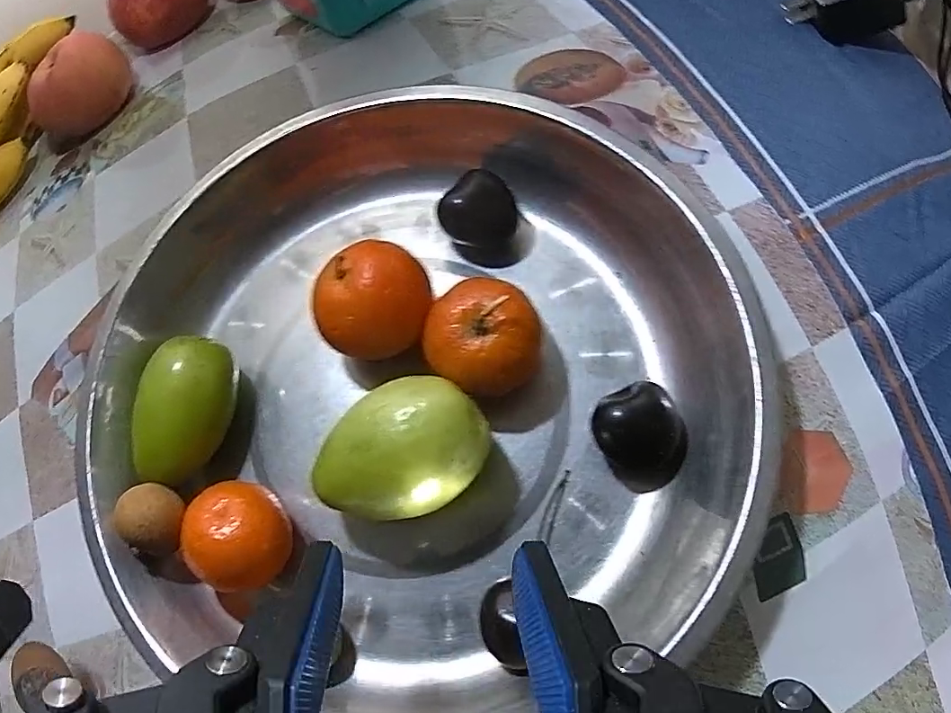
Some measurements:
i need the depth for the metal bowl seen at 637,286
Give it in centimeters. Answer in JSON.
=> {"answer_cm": 17.6}
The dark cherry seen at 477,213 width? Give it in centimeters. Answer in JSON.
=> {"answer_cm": 2.7}
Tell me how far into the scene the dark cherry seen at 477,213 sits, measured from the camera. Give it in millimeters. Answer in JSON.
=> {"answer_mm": 180}
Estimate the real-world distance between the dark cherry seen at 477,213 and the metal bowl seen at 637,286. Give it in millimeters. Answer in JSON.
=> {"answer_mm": 61}
